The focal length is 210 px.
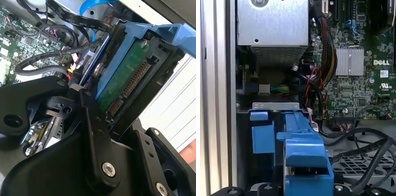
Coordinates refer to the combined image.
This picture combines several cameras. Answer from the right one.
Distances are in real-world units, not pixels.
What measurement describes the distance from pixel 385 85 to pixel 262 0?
0.246 meters

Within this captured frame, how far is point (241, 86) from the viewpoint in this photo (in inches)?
7.86

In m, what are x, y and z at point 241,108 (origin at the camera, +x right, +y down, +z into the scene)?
(-0.053, 0.010, 0.196)

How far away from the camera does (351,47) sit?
337mm

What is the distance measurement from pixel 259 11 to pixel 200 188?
30.1 cm

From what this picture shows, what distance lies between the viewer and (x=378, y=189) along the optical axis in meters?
0.112

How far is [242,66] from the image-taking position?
0.681 ft

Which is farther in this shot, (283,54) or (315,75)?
(315,75)

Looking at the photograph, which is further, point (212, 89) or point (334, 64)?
point (212, 89)

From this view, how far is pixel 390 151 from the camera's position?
0.353 m

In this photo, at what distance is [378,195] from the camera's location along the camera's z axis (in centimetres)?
10.6

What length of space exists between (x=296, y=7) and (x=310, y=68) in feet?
0.385

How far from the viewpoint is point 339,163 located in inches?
12.77

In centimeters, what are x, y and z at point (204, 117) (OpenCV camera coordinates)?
(-15.6, 3.2, 33.8)

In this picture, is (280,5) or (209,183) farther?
(209,183)

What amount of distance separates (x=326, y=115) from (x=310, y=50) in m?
0.103

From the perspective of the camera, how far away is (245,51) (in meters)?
0.204
